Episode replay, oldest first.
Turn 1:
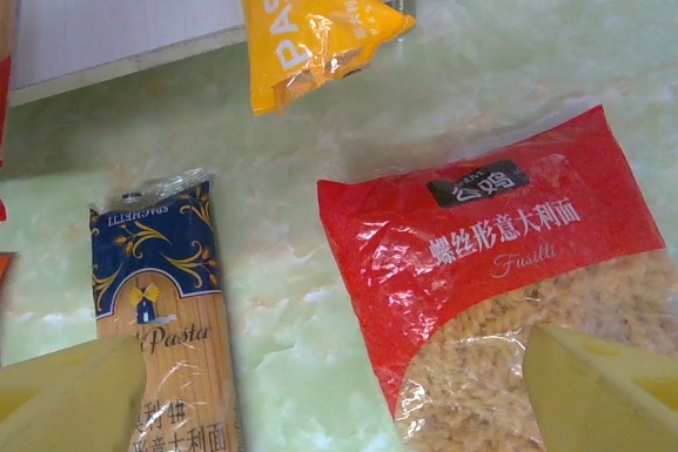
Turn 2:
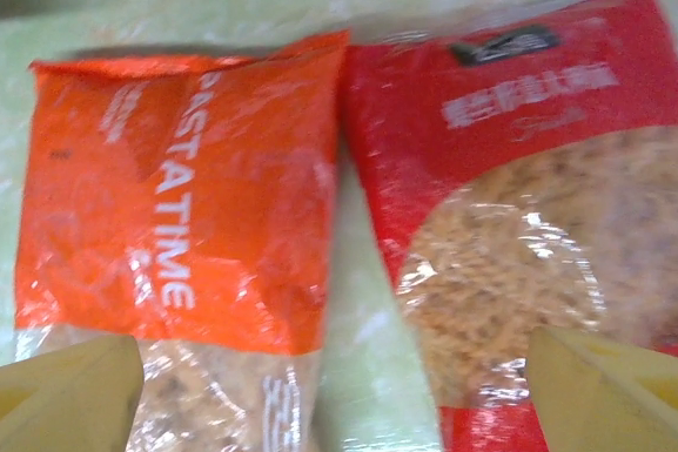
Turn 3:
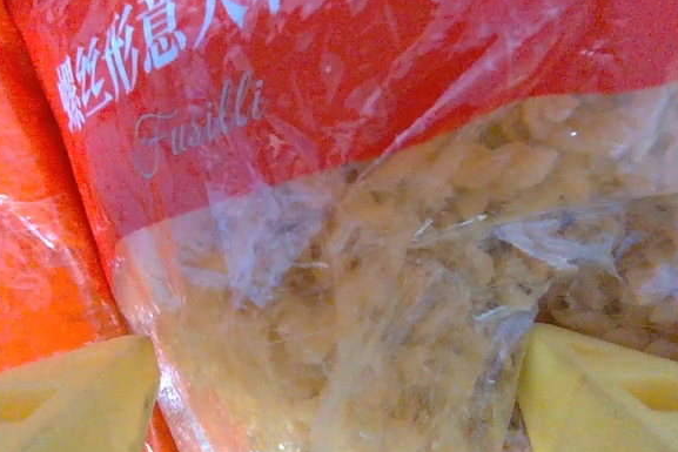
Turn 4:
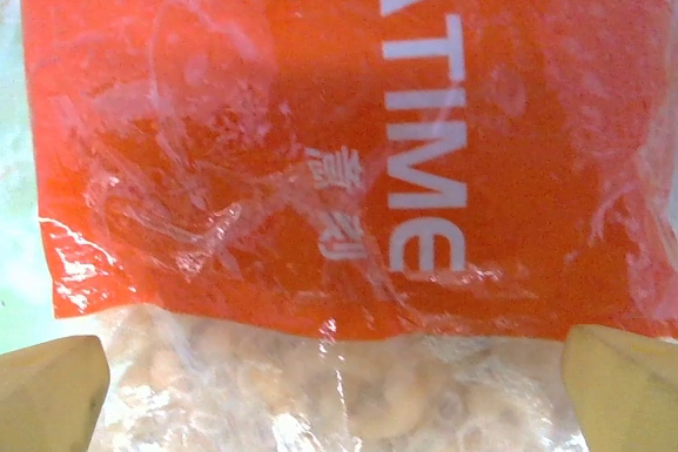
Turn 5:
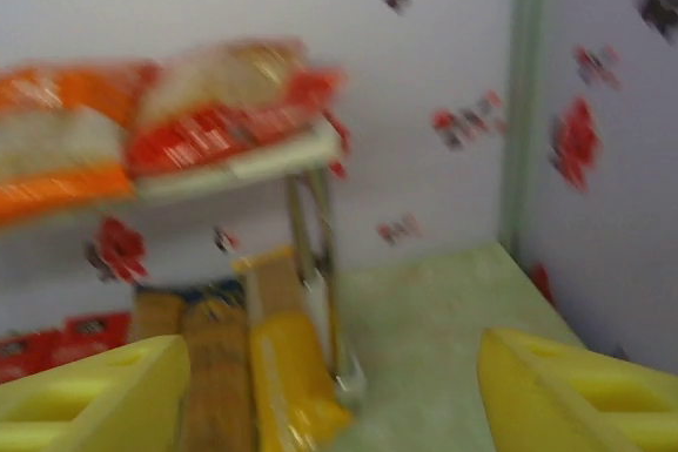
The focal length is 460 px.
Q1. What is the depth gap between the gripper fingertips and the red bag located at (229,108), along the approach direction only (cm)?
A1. 24.6 centimeters.

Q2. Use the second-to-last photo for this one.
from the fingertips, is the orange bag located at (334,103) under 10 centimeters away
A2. Yes.

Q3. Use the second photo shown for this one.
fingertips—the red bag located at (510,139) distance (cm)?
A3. About 13.7 centimeters from the red bag located at (510,139).

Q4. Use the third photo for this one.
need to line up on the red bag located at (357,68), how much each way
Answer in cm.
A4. The offset is 0.3 centimeters to the right and 5.7 centimeters up.

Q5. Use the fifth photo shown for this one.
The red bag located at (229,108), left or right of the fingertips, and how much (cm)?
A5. Close to 7.0 centimeters to the left.

